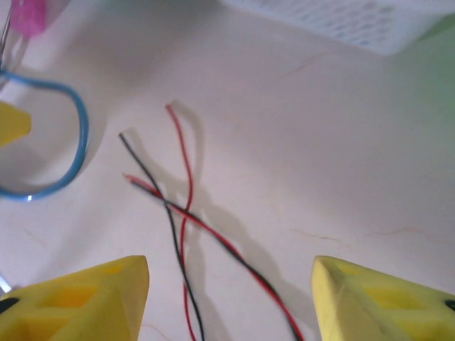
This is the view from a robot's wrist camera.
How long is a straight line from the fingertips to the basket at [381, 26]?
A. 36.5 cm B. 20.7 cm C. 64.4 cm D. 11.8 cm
B
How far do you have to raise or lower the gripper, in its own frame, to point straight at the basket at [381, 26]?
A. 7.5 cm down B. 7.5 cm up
B
